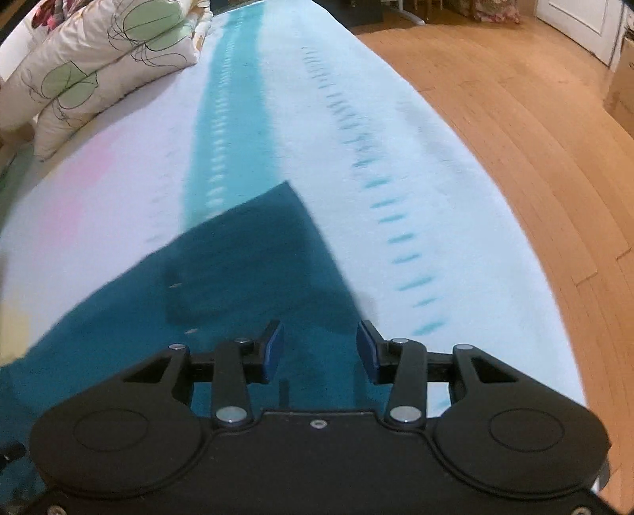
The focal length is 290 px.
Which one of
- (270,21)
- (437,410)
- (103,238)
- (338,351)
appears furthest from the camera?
(270,21)

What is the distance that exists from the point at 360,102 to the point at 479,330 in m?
0.274

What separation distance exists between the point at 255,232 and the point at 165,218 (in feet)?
0.387

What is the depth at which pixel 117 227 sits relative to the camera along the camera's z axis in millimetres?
297

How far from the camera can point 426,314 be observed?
0.194 m

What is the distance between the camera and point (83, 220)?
1.070ft

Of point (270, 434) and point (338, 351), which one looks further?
point (338, 351)

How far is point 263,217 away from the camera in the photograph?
25.3 cm

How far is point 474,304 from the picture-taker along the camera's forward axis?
19.1 centimetres

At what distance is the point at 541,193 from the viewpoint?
2.431 feet

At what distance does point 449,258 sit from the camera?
208mm

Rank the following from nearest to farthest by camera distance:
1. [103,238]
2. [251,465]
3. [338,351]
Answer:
[251,465]
[338,351]
[103,238]

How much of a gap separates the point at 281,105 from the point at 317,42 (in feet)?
0.720

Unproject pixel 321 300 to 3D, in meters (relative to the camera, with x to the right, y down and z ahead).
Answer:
(-0.002, 0.024, 0.210)

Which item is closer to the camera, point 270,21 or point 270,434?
point 270,434

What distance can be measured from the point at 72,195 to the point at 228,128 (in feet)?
1.064

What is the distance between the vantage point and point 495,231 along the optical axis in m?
0.212

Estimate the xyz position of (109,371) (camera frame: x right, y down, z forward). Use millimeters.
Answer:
(-205, 101, 218)

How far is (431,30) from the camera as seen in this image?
128.0 cm

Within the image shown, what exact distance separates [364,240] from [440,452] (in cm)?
19.0

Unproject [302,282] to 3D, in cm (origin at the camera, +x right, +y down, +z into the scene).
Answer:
(-1.6, 1.2, 21.9)

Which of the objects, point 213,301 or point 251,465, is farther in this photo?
point 213,301

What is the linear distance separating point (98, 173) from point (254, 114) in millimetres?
291
